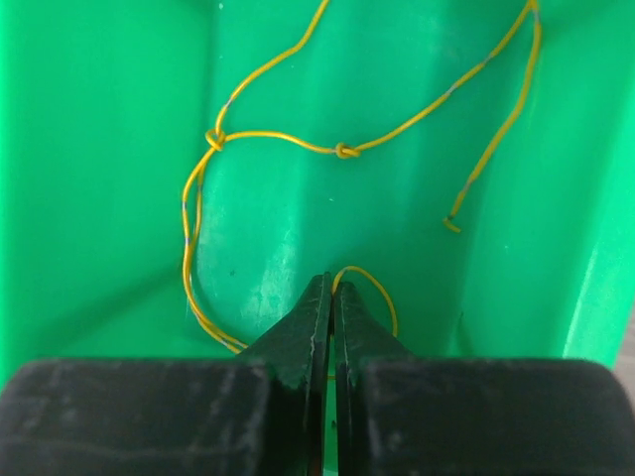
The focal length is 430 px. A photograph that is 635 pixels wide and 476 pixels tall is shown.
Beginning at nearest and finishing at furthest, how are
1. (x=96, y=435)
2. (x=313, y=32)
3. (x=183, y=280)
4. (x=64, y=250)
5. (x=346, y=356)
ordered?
(x=96, y=435), (x=346, y=356), (x=64, y=250), (x=313, y=32), (x=183, y=280)

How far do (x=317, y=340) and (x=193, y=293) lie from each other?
0.091m

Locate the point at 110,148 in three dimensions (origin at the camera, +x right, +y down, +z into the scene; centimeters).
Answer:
(-5.7, -2.5, 12.2)

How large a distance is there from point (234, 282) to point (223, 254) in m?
0.011

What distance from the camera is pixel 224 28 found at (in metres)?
0.145

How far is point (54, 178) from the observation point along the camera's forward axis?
0.110m

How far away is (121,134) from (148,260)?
0.043 m

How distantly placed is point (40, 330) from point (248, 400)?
0.106 m

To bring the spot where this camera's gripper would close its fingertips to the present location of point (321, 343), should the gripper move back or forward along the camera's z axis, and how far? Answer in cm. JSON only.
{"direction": "back", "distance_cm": 6.1}

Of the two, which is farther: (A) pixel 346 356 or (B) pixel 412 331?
(B) pixel 412 331

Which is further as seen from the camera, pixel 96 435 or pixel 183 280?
pixel 183 280

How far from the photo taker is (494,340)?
0.120 meters

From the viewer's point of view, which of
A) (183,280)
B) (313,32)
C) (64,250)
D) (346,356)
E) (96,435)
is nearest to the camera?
(96,435)

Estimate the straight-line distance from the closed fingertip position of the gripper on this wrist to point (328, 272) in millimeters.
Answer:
6

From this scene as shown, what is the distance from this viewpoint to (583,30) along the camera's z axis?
0.101 metres

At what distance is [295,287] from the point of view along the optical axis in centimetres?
15.7

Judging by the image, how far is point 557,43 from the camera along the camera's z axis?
115 mm

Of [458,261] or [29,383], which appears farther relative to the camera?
[458,261]

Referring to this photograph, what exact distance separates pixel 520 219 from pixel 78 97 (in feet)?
0.396

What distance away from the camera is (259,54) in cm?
14.3

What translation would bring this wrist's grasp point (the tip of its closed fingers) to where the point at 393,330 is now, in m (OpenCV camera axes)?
(0.022, 0.016, 0.004)

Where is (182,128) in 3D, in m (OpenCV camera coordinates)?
(-0.045, -0.037, 0.145)

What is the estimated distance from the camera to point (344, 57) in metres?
0.137

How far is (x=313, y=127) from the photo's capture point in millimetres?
145

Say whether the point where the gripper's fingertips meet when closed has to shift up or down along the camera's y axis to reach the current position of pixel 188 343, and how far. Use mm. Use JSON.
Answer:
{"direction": "down", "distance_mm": 24}

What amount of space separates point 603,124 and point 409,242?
0.234 ft

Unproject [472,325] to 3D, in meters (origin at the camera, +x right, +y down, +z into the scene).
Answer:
(0.051, 0.029, 0.138)
